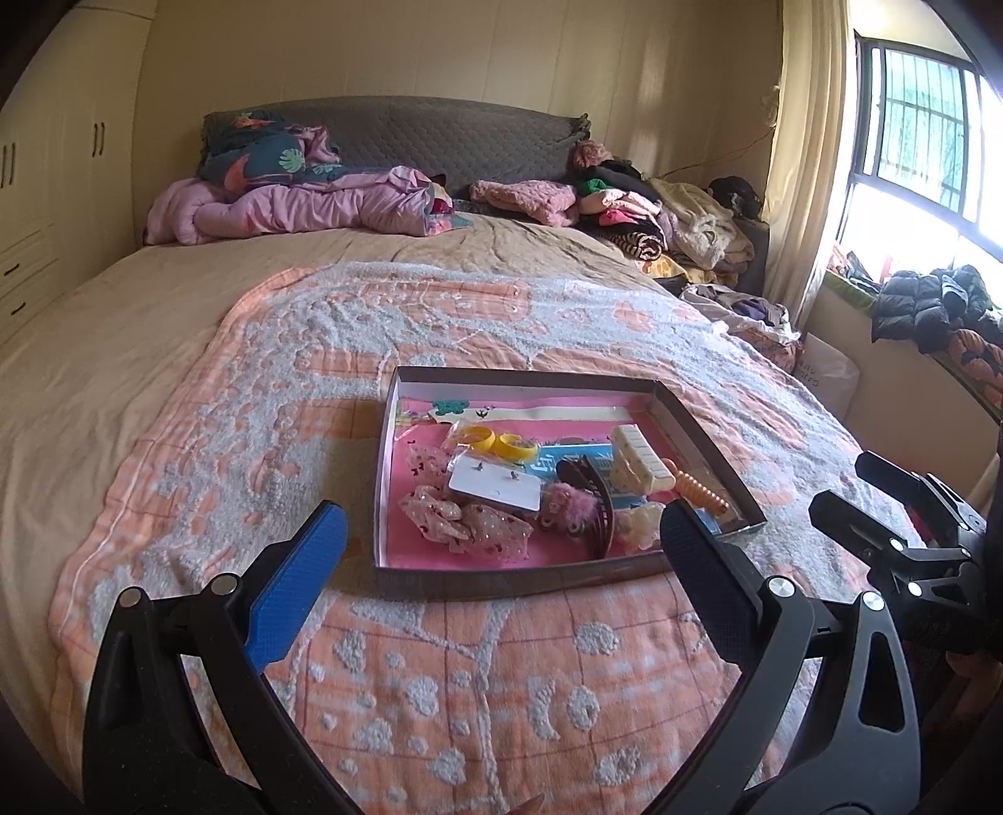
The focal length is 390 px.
What would the white earring card measure tip to tip? Answer in a sentence.

Measured along its longest side, the white earring card is about 64mm.

Tell me how far it is between the shallow cardboard box near (521, 577) and the white earring card near (496, 489). Answer in a sentence.

The distance of the shallow cardboard box from the white earring card is about 69mm.

nearer the camera? the white earring card or the shallow cardboard box
Answer in a sentence.

The white earring card and the shallow cardboard box differ in depth, and the closer of them is the shallow cardboard box.

